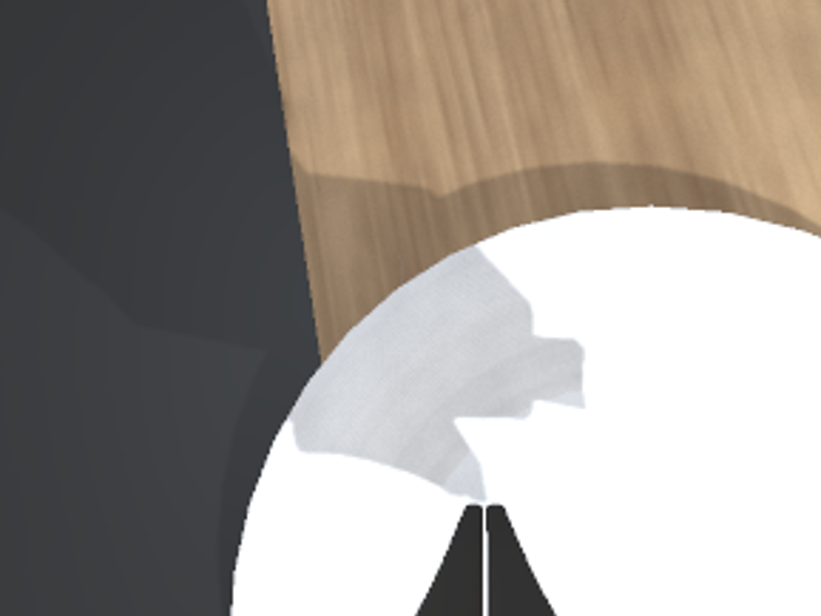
What does the arm have to do, in the gripper's frame, to bring its fingertips to the plate at (740, 515) in metres? Answer: 0.057m right; 0.004m up; 0.005m back
With depth held fixed, what translation aligns the gripper with the spot at pixel (495, 444) in metres? Answer: 0.003m right; 0.013m up
how far forward must the claw go to be level with the spot at pixel (495, 444)
Answer in metres. Answer: 0.013m
In 3D, how far are the fingertips from the spot at pixel (529, 515) in metres? Answer: 0.012m
